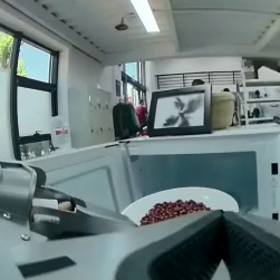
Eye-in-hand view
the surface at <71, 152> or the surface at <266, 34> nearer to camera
The surface at <71, 152>.

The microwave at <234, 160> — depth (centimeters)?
About 47 cm.

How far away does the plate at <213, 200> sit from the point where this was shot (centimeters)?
About 23 cm.

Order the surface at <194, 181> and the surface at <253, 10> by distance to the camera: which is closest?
The surface at <194, 181>.

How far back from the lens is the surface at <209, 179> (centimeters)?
About 53 cm.

